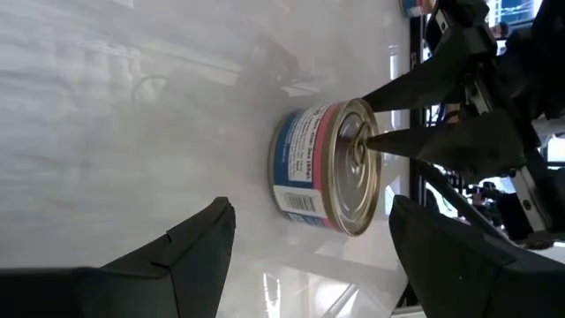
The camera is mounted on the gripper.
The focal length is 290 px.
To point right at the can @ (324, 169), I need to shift 10mm right and 1mm up.
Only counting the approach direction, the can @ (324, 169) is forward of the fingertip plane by 42mm.
